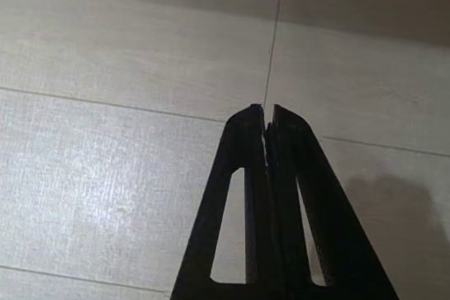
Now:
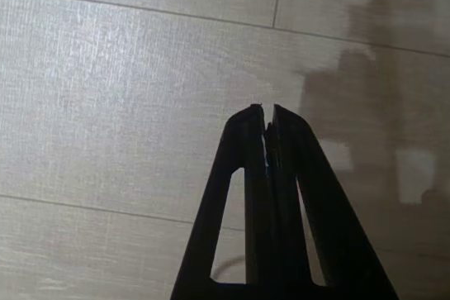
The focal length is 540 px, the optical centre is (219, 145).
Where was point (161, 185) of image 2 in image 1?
[166, 260]
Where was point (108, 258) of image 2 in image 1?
out of view
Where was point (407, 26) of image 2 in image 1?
[369, 125]
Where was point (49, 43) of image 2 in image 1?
[78, 138]
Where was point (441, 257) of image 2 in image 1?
out of view
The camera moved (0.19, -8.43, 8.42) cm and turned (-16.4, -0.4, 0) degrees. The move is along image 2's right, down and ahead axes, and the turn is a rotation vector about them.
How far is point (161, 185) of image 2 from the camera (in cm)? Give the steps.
Same point in image 1: (166, 260)
Lens distortion: small
Corrected for the turn = (166, 260) rotated by (16.4, 0.4, 0) degrees = (171, 104)
Disparity in y = 104 - 185 = -81 px
Pixels from centre = 104 - 145 = -41 px
Depth = (focal length * move down - pixels from centre * move ahead) / disparity = (540 * (-8.43) - (-41) * 8.42) / (-81) = (-4552.2 - (-345.22)) / (-81) = -4206.98 / (-81) = 51.9 cm
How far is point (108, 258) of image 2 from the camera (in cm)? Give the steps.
Same point in image 1: out of view, so can't triangulate
Estimated depth ≈ 53.8 cm
